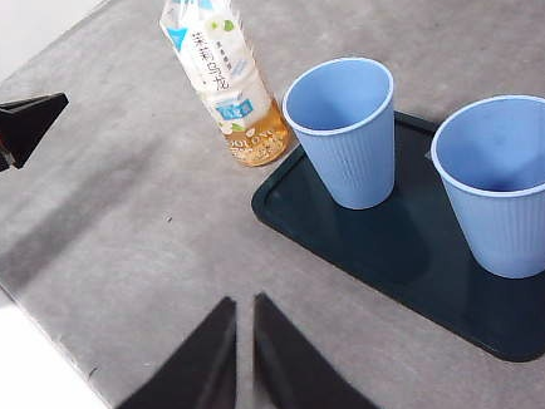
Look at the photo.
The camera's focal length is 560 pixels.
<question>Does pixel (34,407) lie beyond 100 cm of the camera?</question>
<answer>No.</answer>
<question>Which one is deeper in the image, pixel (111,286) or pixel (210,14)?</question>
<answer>pixel (111,286)</answer>
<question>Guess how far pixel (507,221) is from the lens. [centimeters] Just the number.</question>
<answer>34.3</answer>
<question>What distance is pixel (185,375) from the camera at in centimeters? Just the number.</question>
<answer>8.8</answer>
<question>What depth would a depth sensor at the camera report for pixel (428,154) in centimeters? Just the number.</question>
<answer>49.3</answer>
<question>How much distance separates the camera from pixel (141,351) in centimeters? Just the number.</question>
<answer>46.1</answer>
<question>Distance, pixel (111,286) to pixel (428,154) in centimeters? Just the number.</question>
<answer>30.6</answer>
